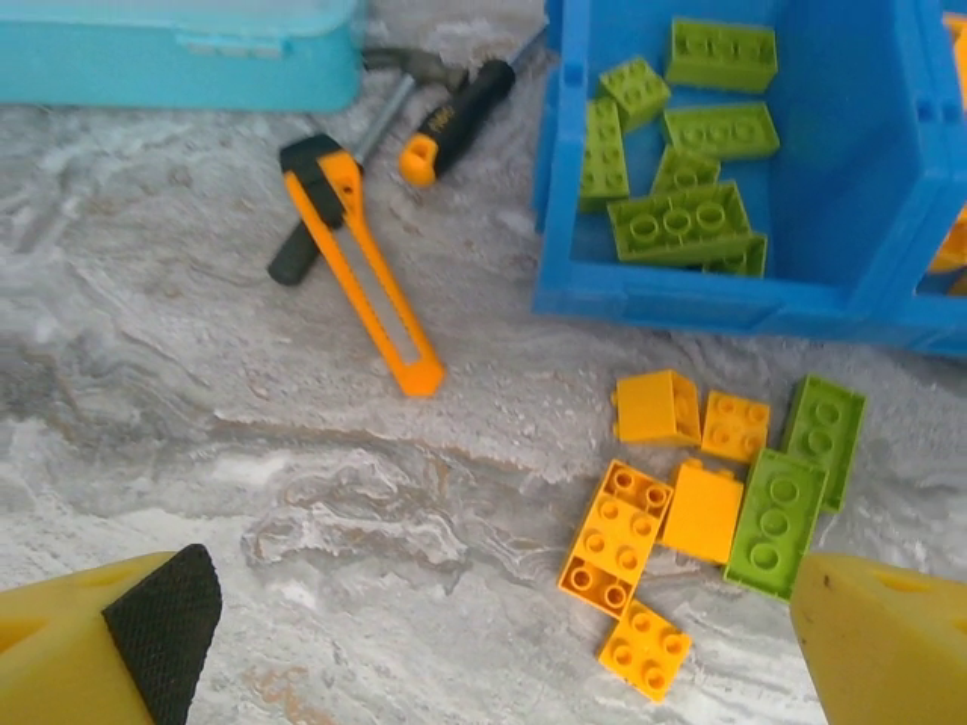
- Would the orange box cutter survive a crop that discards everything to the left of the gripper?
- No.
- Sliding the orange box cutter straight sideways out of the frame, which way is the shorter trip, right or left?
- Left.
